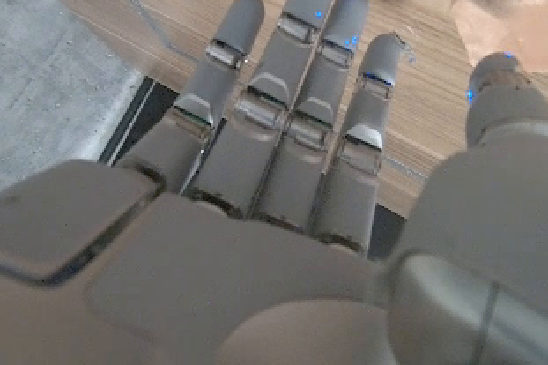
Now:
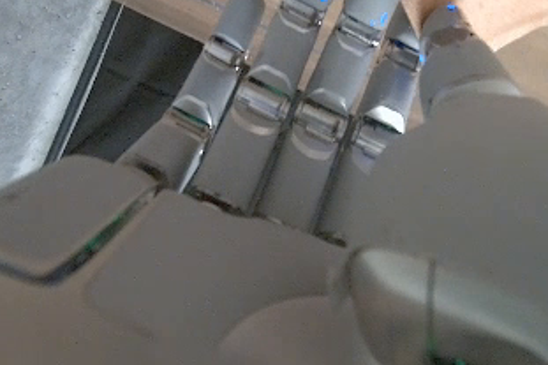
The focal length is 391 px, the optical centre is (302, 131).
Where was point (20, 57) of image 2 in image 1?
[55, 123]
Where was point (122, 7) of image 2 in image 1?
[154, 83]
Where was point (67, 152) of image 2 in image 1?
hidden
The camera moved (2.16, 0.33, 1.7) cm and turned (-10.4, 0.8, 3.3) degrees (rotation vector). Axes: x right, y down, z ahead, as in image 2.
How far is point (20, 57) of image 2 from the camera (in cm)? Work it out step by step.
In image 1: (55, 123)
Lens distortion: small
With the camera's turn undone = (55, 123) rotated by (10.4, -0.8, -3.3) degrees = (41, 66)
Shift in x = 41 - 20 = 21 px
Pixels from centre = 41 - 302 = -261 px
Depth = (focal length * move right - pixels from centre * move ahead) / shift = (391 * 2.16 - (-261) * 1.7) / 21 = (844.56 - (-443.7)) / 21 = 1288.26 / 21 = 61.3 cm
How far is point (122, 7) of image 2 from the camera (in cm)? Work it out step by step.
In image 1: (154, 83)
Lens distortion: small, but non-square pixels can throw off triangulation
Depth by eye ~ 72.6 cm
